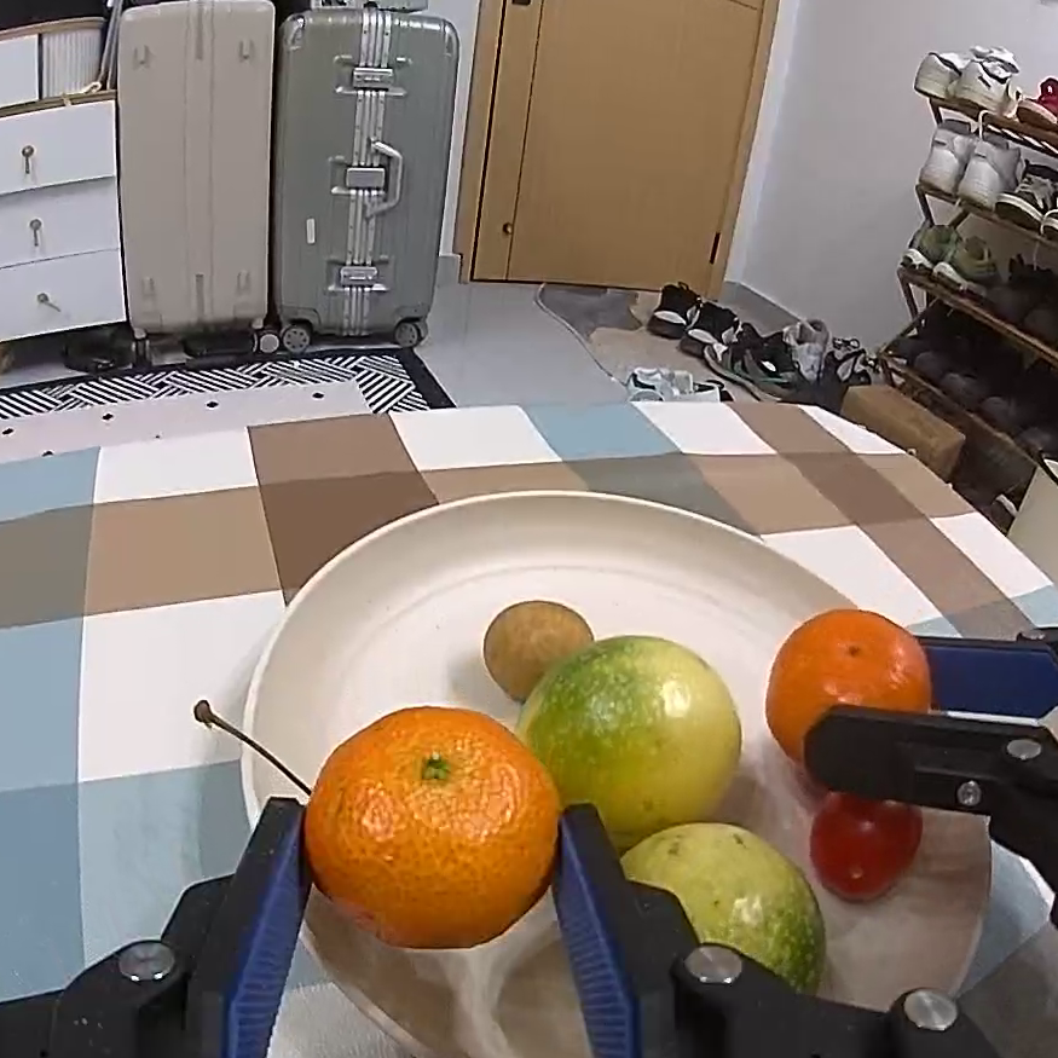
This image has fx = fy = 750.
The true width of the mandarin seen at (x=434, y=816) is 3.8 cm.
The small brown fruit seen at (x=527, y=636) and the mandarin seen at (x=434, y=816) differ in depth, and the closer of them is the mandarin.
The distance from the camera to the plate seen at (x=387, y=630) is 24.3 cm.
